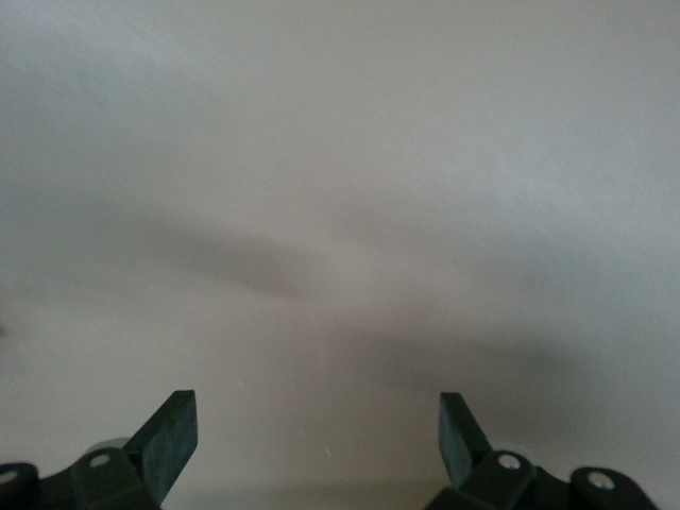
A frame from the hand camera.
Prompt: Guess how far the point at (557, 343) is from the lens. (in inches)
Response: About 11.5 inches.

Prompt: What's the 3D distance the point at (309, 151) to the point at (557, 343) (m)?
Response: I'd say 0.218 metres.

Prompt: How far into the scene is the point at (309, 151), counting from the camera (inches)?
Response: That's 9.6 inches.

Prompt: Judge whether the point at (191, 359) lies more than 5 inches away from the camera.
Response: Yes.

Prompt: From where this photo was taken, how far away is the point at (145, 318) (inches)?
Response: 10.4 inches from the camera.

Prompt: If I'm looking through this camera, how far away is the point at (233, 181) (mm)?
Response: I'd say 244 millimetres.

